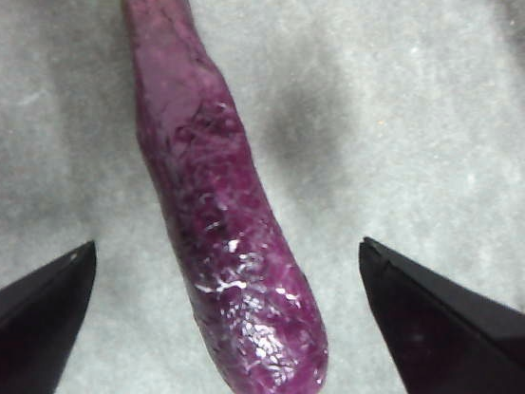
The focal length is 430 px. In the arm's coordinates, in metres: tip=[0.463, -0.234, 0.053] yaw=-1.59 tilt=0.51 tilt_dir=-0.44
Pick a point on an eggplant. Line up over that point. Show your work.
Eggplant: pixel (216, 223)
Spot straight below the gripper: (228, 253)
Offset right in the image ≈ -0.005 m
Offset up in the image ≈ 0.010 m
Image right, in the arm's axes = (cos(yaw), sin(yaw)) = (cos(-1.59), sin(-1.59)) = (-0.019, -1.000)
Image up, in the arm's axes = (-sin(yaw), cos(yaw)) = (1.000, -0.019)
Move = offset right × image right + offset up × image up = -0.005 × (-0.019, -1.000) + 0.010 × (1.000, -0.019) = (0.010, 0.005) m
Target = tip + move = (0.463, -0.234) + (0.010, 0.005) = (0.473, -0.229) m
Length of the move = √(0.010² + 0.005²) = 0.011 m
Lined up already (within 0.02 m)? 0.011 < 0.02, so yes
